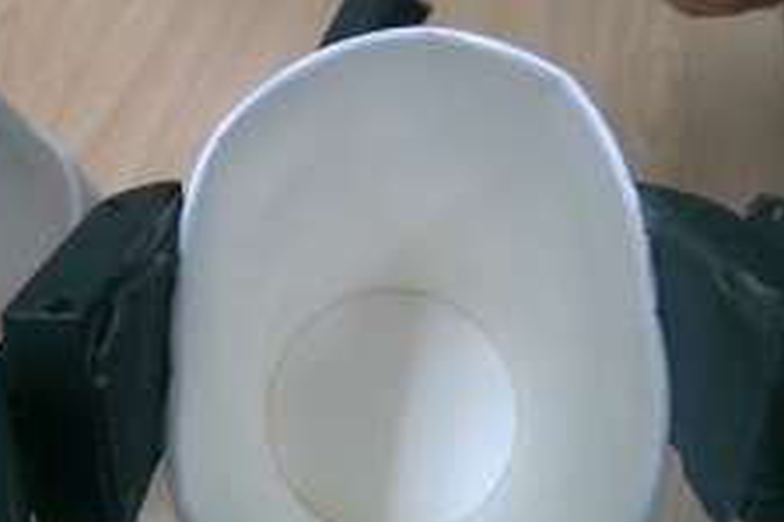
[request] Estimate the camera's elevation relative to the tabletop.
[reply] 24.5 centimetres
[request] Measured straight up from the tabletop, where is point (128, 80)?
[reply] 0.0 centimetres
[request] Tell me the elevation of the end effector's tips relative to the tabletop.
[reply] 14.4 centimetres
